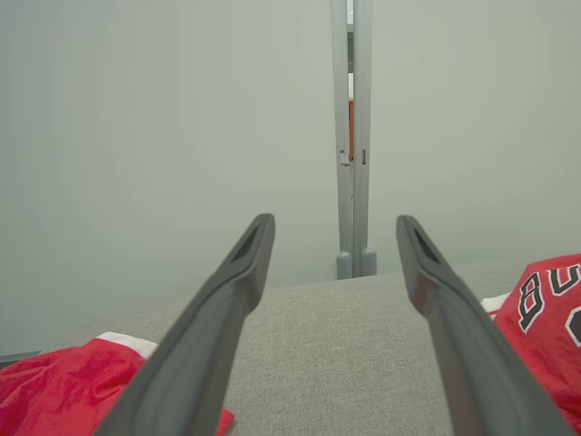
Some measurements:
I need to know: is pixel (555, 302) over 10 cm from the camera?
Yes.
